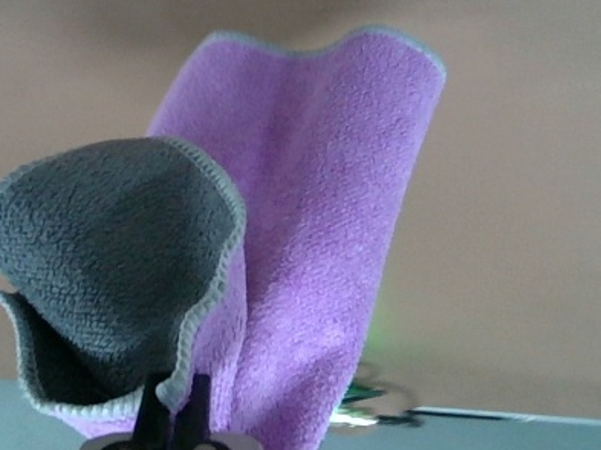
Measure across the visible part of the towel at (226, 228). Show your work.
Actual size ≈ 12.7 cm
Endpoints: (25, 167), (380, 276)
Size in the image = √((380 - 25)² + (276 - 167)²) = 371 px
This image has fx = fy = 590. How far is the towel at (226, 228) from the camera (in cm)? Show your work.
Depth = focal length · actual size / size in the image = 590 · 12.7 / 371 = 20.2 cm
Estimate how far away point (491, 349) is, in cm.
63.4
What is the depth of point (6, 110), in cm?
48.1
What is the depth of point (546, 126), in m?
0.40
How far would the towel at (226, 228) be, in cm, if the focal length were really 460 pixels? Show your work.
Depth = focal length · actual size / size in the image = 460 · 12.7 / 371 = 15.7 cm
